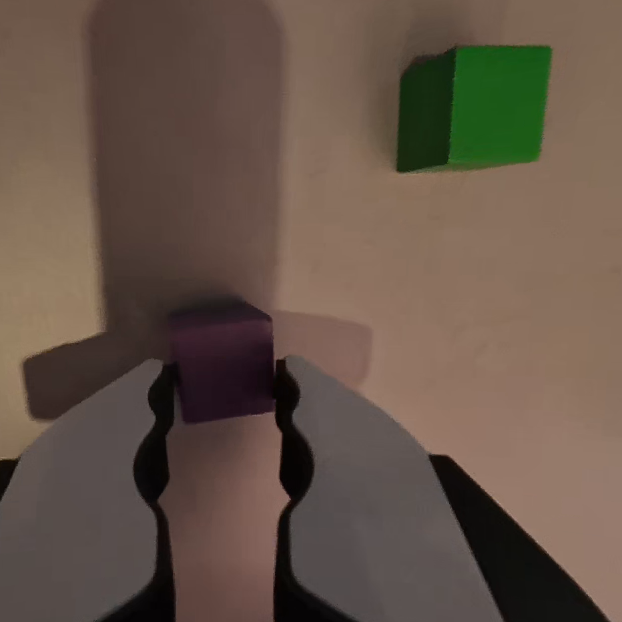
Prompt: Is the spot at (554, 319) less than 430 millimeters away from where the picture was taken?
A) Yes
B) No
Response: A

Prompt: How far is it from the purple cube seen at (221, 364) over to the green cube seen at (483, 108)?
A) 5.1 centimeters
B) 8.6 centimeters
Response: B

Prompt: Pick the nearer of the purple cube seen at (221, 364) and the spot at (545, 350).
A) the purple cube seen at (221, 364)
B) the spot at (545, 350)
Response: A

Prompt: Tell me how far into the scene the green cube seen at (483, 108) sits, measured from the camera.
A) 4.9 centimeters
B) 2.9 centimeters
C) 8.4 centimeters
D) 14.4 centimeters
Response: D

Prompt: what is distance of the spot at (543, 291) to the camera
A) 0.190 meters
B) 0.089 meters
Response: A

